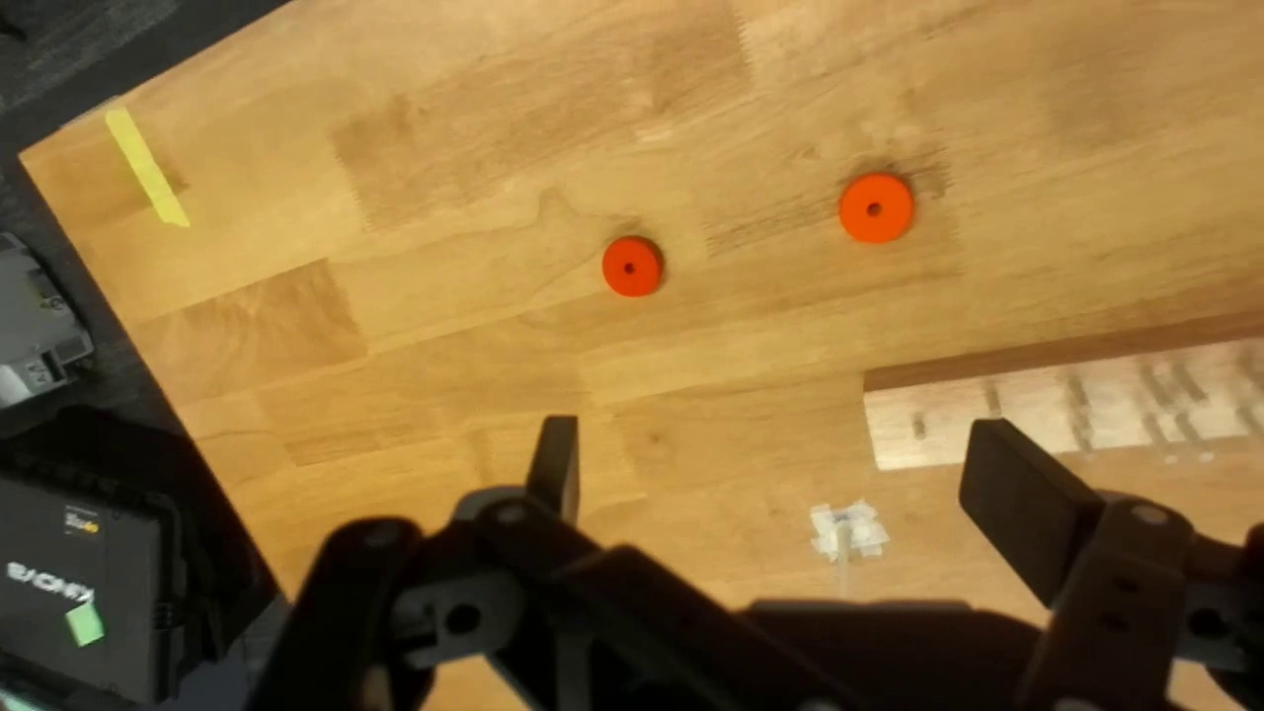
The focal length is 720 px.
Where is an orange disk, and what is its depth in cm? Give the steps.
Position in the image: (875, 203)
Edge pixels: (838, 207), (912, 207)
Apparent size = 912 − 838 = 74 px
True size ≈ 3.7 cm
Depth = focal length × true size / apparent size = 720 × 3.7 / 74 = 36.0 cm
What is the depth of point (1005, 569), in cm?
45.7
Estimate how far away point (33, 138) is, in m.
1.567
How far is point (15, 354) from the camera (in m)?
1.646
